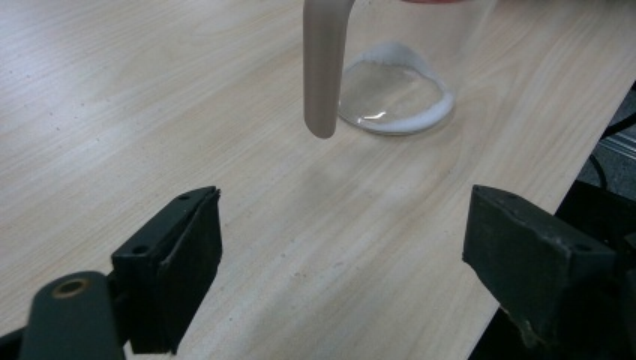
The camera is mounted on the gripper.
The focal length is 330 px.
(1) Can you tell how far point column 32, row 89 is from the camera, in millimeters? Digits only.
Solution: 206
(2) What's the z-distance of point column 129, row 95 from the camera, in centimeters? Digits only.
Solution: 20.5
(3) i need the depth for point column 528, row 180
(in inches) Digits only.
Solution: 6.6
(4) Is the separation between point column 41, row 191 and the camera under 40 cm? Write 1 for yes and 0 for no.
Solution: 1
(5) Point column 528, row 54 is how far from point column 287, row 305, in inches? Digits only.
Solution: 9.5
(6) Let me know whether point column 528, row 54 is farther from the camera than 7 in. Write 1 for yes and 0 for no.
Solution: 1
